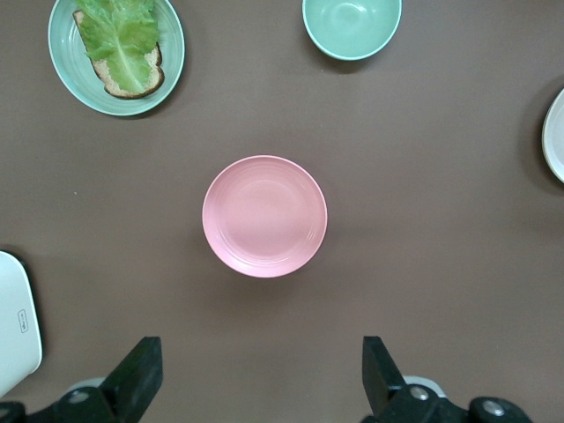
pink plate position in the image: (x=263, y=217)
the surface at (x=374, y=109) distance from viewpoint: 53.2 centimeters
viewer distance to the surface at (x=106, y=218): 56.7 centimeters
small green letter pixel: not in this picture
